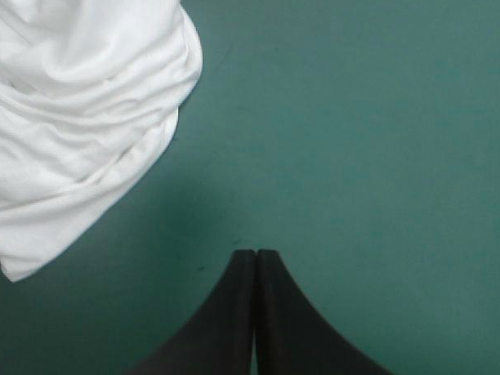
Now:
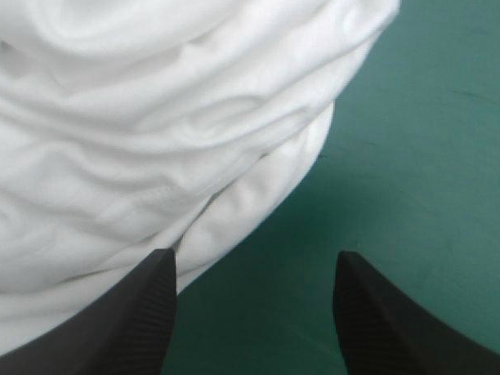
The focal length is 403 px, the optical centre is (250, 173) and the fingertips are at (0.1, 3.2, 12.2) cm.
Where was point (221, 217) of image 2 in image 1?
[123, 164]
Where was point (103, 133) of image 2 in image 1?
[69, 119]
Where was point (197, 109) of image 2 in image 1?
[109, 105]
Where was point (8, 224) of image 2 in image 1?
[16, 161]
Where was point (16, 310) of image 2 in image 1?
[11, 216]
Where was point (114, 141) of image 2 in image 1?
[72, 120]
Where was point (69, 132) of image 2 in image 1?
[51, 117]
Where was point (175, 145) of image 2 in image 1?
[99, 122]
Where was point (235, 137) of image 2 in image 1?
[128, 119]
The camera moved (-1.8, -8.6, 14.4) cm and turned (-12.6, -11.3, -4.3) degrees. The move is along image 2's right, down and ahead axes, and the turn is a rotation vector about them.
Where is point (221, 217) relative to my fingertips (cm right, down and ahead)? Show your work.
Match in image 1: (123, 164)
Lens distortion: small
With the camera's turn undone = (123, 164) rotated by (12.6, 11.3, 4.3) degrees = (208, 69)
Parallax in y = 69 − 217 = -148 px
Pixels from centre = 69 − 173 = -104 px
Depth = (focal length × move down − pixels from centre × move ahead) / parallax = (403 × (-8.6) − (-104) × 14.4) / (-148) = (-3465.8 − (-1497.6)) / (-148) = -1968.2 / (-148) = 13.3 cm
Right of the camera = (x − centre x) × depth / focal length = (221 − 250) × 13.3 / 403 = -1.0 cm
Down from the camera = (y − centre y) × depth / focal length = (217 − 173) × 13.3 / 403 = 1.5 cm
From the fingertips = (right, down, depth) − fingertips = (-1.0, 1.5, 13.3) − (0.1, 3.2, 12.2) = (-1.1, -1.7, 1.1) cm
Would the fingertips close on that exact spot? no
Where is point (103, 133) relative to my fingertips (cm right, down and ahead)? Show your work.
Match in image 1: (69, 119)
Lens distortion: small
With the camera's turn undone = (69, 119) rotated by (12.6, 11.3, 4.3) degrees = (158, 20)
Parallax in y = 20 − 133 = -113 px
Pixels from centre = 20 − 173 = -153 px
Depth = (focal length × move down − pixels from centre × move ahead) / parallax = (403 × (-8.6) − (-153) × 14.4) / (-113) = (-3465.8 − (-2203.2)) / (-113) = -1262.6 / (-113) = 11.2 cm
Right of the camera = (x − centre x) × depth / focal length = (103 − 250) × 11.2 / 403 = -4.1 cm
Down from the camera = (y − centre y) × depth / focal length = (133 − 173) × 11.2 / 403 = -1.1 cm
From the fingertips = (right, down, depth) − fingertips = (-4.1, -1.1, 11.2) − (0.1, 3.2, 12.2) = (-4.2, -4.3, -1.0) cm
Would the fingertips close on that exact spot? no
